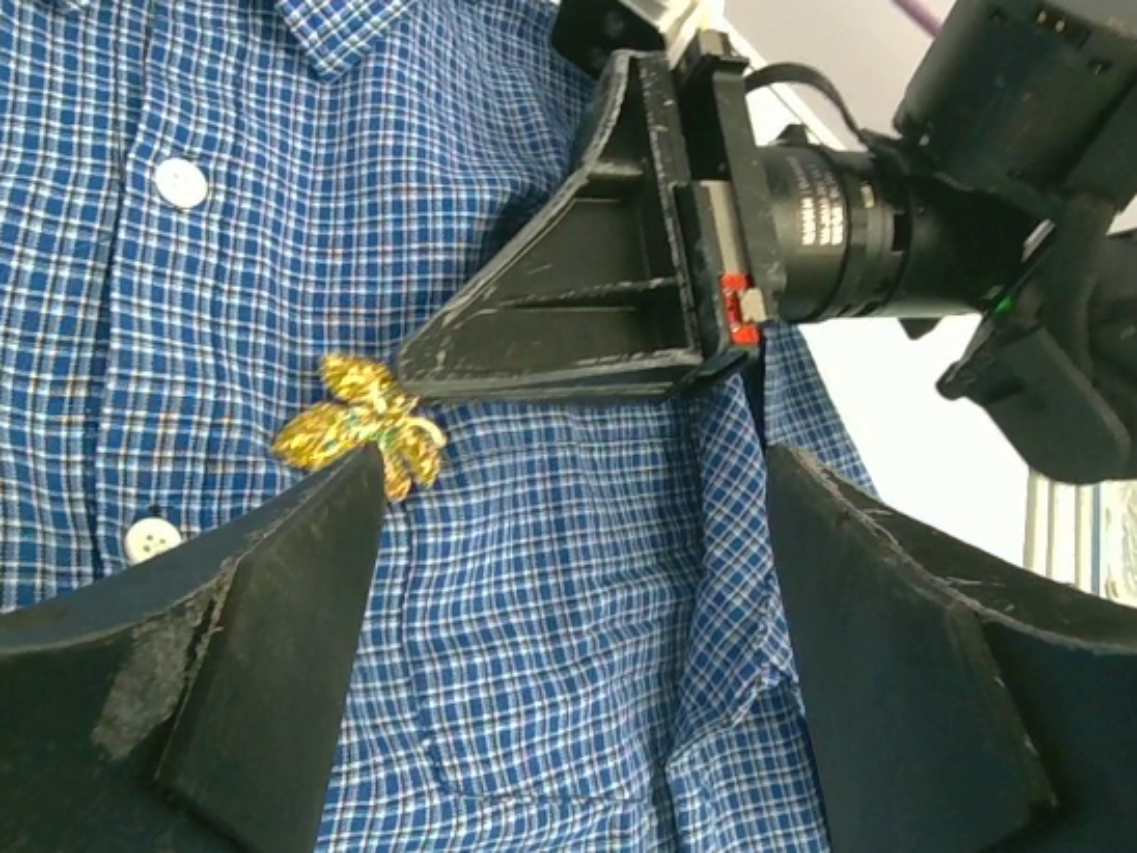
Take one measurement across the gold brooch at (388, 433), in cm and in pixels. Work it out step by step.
Physical size: about 3.7 cm
Endpoints: (313, 406), (440, 452)
Size in the image = sqrt((440 - 313)^2 + (452 - 406)^2) = 135 px
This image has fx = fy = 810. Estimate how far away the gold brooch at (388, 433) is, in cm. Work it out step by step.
Depth = focal length * physical size / size in the image = 810 * 3.7 / 135 = 22.2 cm
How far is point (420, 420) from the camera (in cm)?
22.8
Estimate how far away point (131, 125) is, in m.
0.21
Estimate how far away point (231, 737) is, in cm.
8.6
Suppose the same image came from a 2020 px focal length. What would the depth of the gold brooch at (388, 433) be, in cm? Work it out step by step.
Depth = focal length * physical size / size in the image = 2020 * 3.7 / 135 = 55.4 cm
